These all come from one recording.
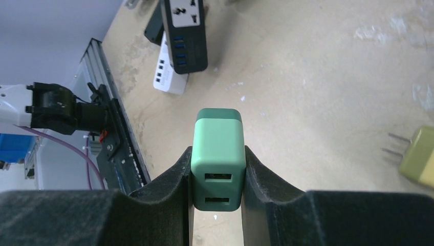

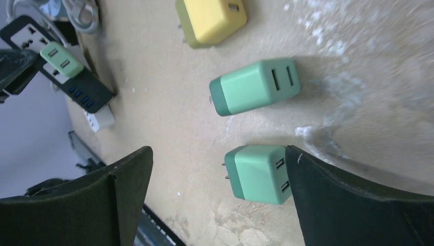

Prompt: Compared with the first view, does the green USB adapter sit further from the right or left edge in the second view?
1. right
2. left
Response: 1.

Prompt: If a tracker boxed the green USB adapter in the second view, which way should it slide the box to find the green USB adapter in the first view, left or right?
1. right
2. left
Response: 1.

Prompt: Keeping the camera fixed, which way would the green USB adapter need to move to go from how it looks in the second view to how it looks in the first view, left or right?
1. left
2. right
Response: 2.

